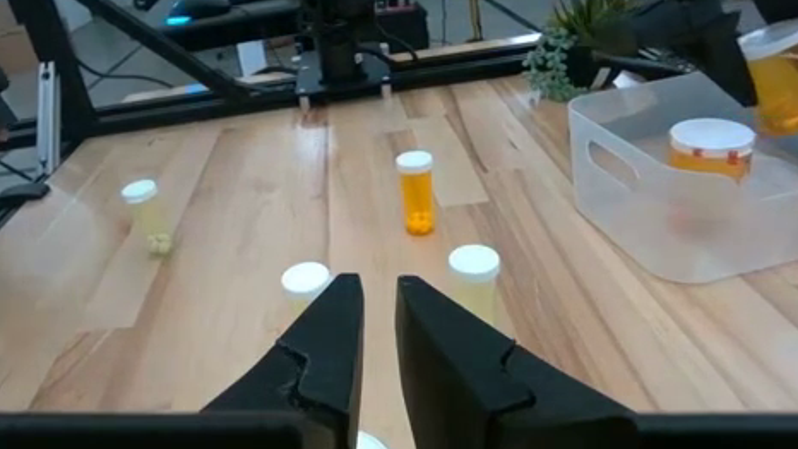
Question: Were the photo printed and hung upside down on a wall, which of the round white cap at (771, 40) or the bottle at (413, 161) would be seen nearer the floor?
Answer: the round white cap

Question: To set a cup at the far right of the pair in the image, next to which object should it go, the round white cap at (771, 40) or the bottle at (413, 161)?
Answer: the round white cap

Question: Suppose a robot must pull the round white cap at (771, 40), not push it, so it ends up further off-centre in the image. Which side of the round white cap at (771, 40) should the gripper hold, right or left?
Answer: right

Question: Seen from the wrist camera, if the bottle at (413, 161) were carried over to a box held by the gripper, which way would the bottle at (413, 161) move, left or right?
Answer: left

